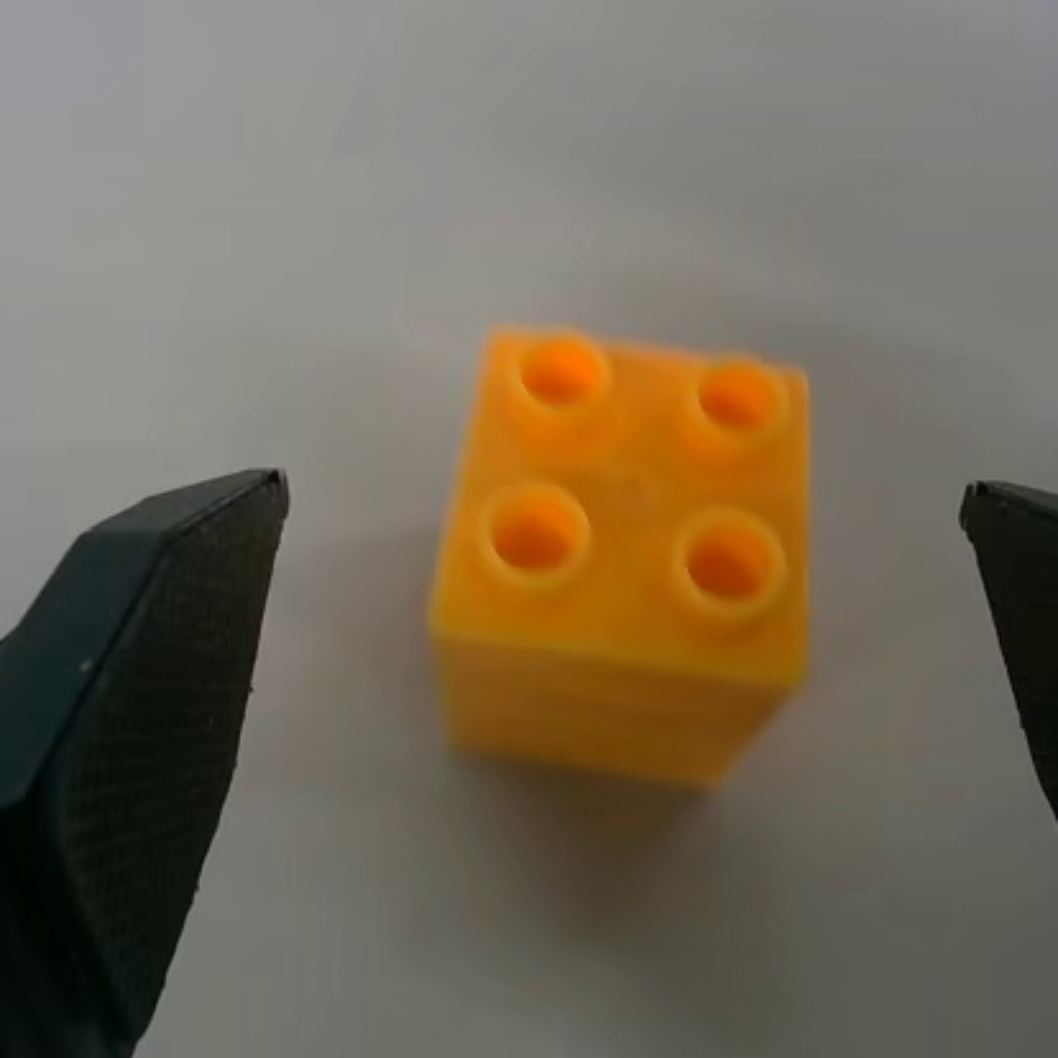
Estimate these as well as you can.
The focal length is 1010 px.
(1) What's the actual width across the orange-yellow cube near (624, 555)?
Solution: 32 millimeters.
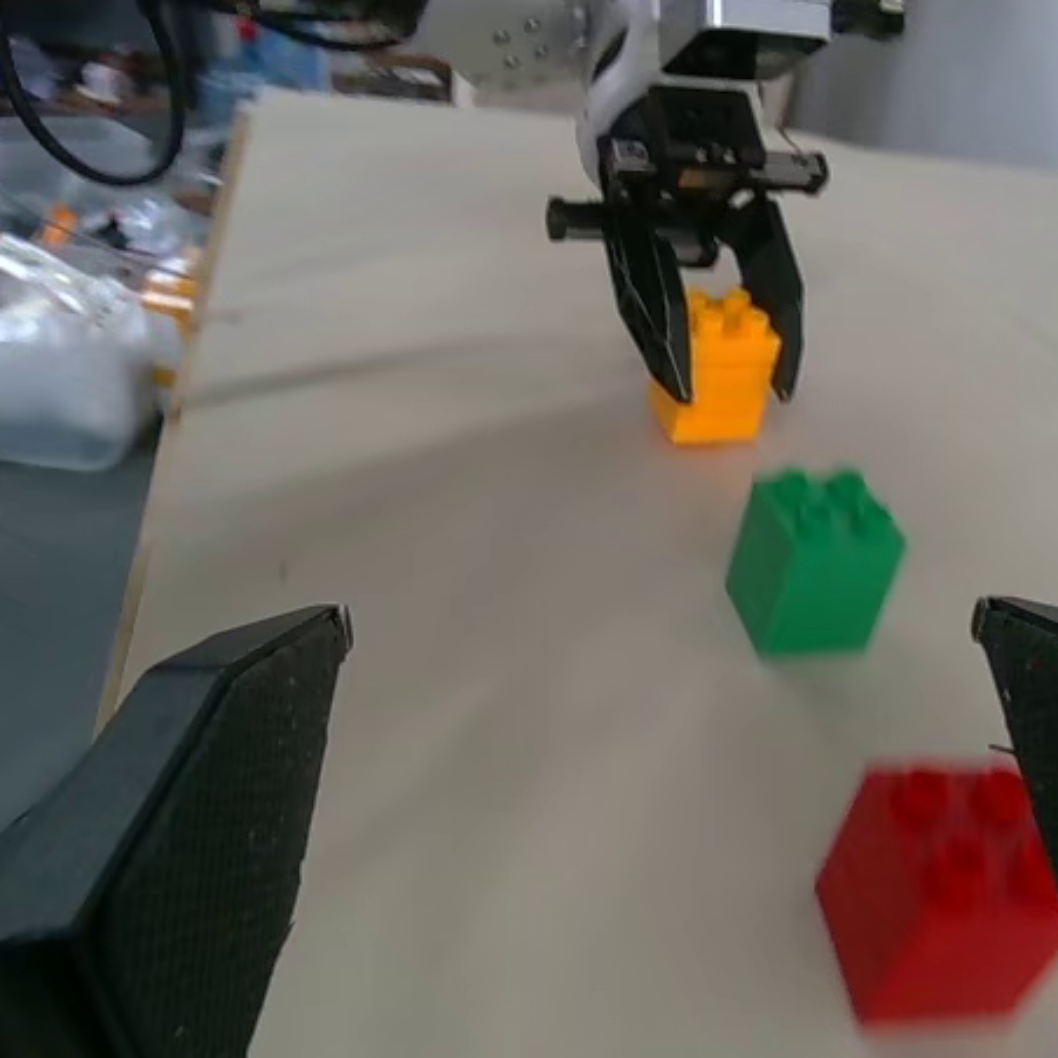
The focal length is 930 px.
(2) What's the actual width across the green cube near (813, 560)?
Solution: 47 millimeters.
